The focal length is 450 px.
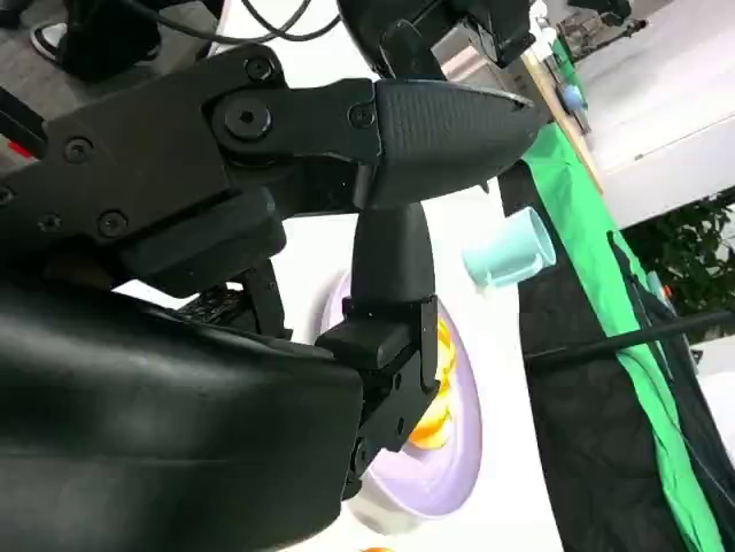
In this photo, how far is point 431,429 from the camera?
315mm

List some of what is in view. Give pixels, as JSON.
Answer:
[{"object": "mug", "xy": [511, 246]}, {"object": "plate", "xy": [442, 466]}]

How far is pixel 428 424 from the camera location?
1.028 ft

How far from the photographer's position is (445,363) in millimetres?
353
